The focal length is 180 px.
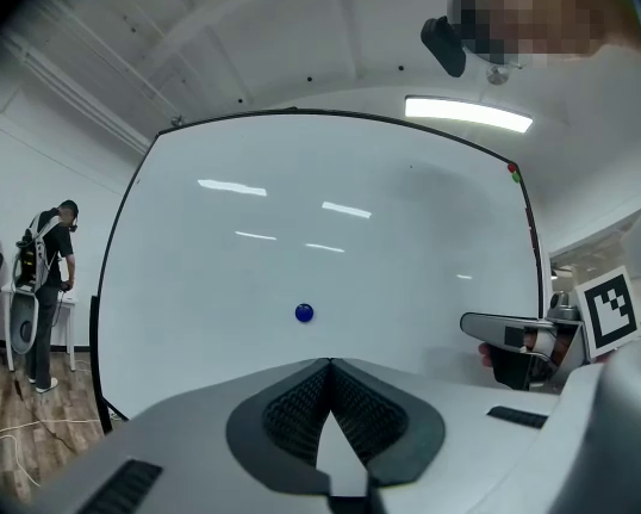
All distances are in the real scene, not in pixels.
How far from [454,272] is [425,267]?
6.1 centimetres

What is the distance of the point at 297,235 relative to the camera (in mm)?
313

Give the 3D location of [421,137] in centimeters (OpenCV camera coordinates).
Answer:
(23.6, -29.4, 35.6)

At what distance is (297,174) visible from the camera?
0.34m

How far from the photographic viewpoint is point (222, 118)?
0.41 m

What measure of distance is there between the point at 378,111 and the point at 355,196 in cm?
30.7

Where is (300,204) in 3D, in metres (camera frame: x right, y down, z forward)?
(-0.037, -0.097, 0.327)

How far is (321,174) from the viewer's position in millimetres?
340

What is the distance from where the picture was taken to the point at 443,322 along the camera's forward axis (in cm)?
26.0

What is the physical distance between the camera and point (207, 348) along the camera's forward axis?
27.6 cm

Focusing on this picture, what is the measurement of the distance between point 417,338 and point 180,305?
1.439ft

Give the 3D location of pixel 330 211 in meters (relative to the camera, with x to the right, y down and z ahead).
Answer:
(0.018, -0.082, 0.320)

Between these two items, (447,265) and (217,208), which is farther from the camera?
(217,208)

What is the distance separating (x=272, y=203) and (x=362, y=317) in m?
0.26

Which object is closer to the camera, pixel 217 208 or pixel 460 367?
pixel 460 367

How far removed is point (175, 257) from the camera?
0.32m

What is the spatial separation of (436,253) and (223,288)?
390 millimetres

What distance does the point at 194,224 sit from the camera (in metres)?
0.33

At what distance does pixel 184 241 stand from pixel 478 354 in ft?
2.04

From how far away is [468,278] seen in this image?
0.898 ft

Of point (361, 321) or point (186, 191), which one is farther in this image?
point (186, 191)
